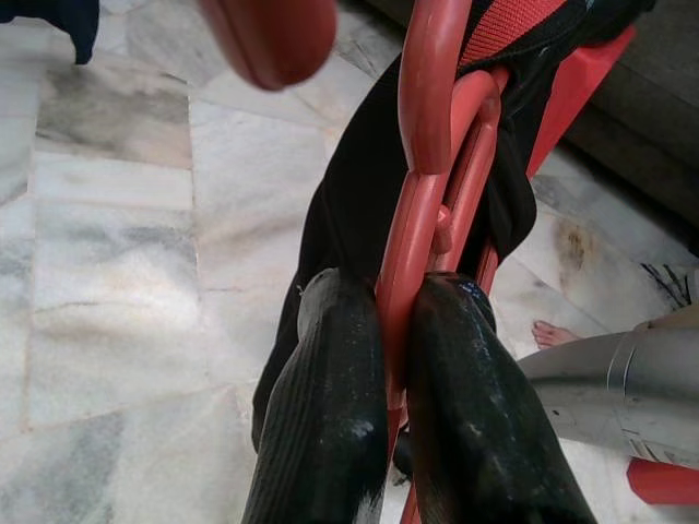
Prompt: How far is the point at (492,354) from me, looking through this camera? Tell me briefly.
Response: Roughly 2.5 inches.

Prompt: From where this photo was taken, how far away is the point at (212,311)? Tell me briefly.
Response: Looks like 33.3 inches.

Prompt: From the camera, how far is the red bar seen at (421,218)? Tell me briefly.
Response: Around 3.2 inches.

